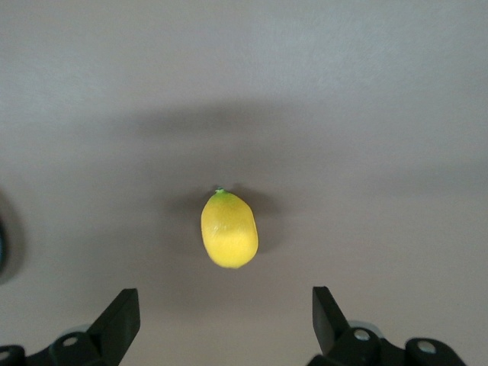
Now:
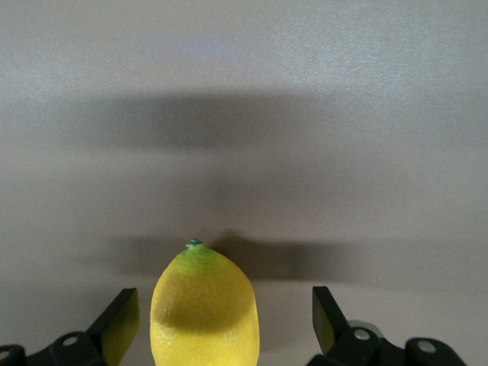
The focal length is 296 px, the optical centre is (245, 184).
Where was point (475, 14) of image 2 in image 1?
[342, 62]
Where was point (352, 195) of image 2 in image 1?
[300, 155]
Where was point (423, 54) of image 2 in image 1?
[323, 82]
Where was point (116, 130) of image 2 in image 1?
[171, 134]
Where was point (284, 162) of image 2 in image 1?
[262, 142]
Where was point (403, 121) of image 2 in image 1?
[319, 115]
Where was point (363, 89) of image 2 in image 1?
[297, 101]
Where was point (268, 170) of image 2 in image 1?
[254, 147]
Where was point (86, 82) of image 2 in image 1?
[154, 110]
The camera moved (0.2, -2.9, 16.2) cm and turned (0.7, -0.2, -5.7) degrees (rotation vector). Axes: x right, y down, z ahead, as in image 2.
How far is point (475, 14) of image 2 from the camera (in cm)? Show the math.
Same point in image 1: (342, 62)
Lens distortion: small
With the camera's turn undone = (342, 62) rotated by (-0.7, 0.2, 5.7) degrees = (354, 76)
Shift in x = 354 - 475 = -121 px
Pixels from centre = 354 - 245 = 109 px
Depth = (focal length * move right - pixels from centre * move ahead) / shift = (296 * 0.2 - 109 * 16.2) / (-121) = (59.2 - 1765.8) / (-121) = -1706.6 / (-121) = 14.1 cm
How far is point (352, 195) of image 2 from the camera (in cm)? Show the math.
Same point in image 1: (300, 155)
Lens distortion: small
With the camera's turn undone = (300, 155) rotated by (-0.7, 0.2, 5.7) degrees = (303, 164)
Shift in x = 303 - 352 = -49 px
Pixels from centre = 303 - 245 = 58 px
Depth = (focal length * move right - pixels from centre * move ahead) / shift = (296 * 0.2 - 58 * 16.2) / (-49) = (59.2 - 939.6) / (-49) = -880.4 / (-49) = 18.0 cm
